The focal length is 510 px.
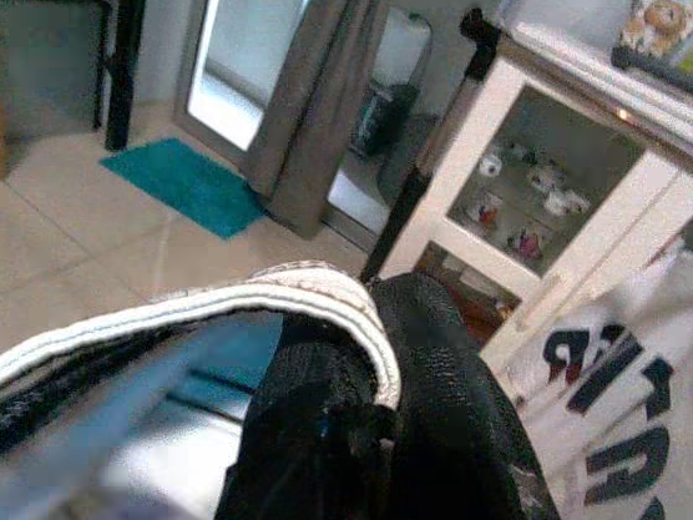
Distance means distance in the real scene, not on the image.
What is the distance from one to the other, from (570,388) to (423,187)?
27.0cm

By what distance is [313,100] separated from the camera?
1.29 m

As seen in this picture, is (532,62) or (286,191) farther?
(286,191)

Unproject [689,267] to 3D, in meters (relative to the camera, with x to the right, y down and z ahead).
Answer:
(0.324, 0.007, 0.486)

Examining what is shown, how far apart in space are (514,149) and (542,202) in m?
0.12

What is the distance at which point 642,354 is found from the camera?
0.49m

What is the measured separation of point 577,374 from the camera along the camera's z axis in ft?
1.82

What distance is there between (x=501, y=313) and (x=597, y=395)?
56.2 cm

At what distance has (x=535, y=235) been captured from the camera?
1012 millimetres

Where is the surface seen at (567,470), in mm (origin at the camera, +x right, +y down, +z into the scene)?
(221, 211, 510)

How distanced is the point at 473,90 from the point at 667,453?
14.34 inches

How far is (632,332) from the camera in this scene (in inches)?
20.40

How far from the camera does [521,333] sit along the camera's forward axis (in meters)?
1.02

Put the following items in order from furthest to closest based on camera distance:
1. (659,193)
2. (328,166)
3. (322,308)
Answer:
(328,166) → (659,193) → (322,308)

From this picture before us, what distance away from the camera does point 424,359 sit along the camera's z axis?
0.06m

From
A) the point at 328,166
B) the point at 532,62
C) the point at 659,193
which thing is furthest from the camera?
the point at 328,166

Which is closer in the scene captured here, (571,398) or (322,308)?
(322,308)

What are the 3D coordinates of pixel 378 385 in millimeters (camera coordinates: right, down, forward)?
(4, 16, 62)

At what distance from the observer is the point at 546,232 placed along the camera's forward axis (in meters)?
1.00

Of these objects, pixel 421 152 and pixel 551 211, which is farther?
pixel 551 211

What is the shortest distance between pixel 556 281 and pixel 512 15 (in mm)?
629

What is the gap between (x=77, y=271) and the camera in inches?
44.87

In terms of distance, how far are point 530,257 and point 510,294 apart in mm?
89
